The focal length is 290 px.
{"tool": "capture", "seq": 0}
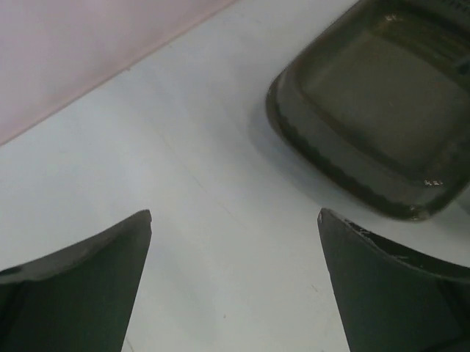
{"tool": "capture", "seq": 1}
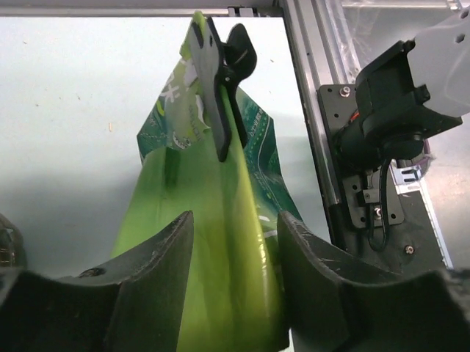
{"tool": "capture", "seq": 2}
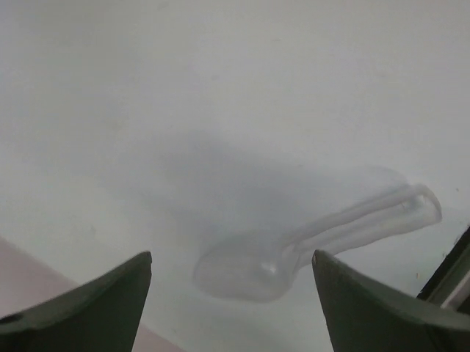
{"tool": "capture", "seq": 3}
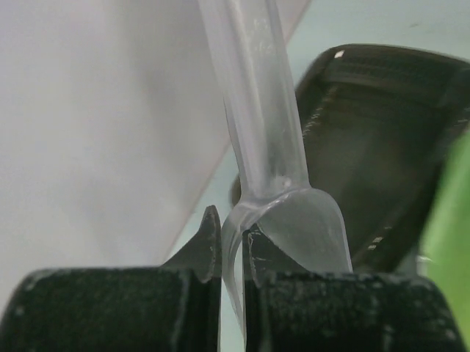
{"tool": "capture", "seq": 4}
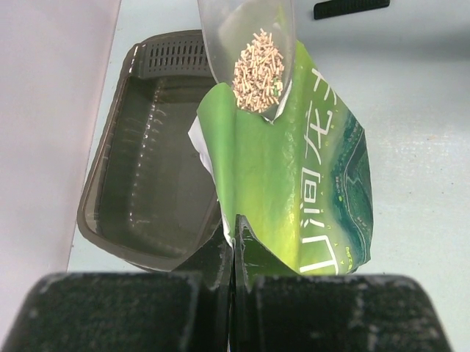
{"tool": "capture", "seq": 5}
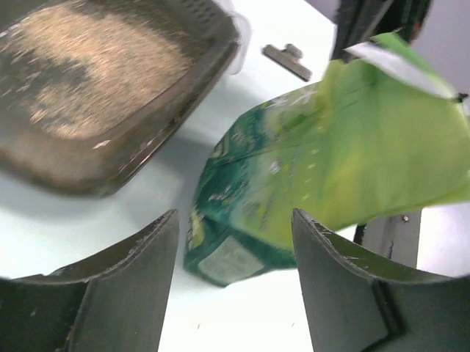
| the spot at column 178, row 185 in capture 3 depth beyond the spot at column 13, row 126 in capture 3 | 22.4 cm |
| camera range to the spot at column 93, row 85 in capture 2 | 28.7 cm |
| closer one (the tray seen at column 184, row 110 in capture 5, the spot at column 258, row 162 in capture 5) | the spot at column 258, row 162 in capture 5 |
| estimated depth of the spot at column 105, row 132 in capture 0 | 46.6 cm |
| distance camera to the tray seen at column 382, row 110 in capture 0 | 42.5 cm |
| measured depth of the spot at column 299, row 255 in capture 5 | 13.2 cm |
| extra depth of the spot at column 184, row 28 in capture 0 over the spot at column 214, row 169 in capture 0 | 10.1 cm |
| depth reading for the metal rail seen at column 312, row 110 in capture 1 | 38.9 cm |
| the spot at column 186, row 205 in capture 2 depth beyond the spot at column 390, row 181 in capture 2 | 8.7 cm |
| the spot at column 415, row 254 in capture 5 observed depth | 49.9 cm |
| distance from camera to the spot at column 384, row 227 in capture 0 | 37.4 cm |
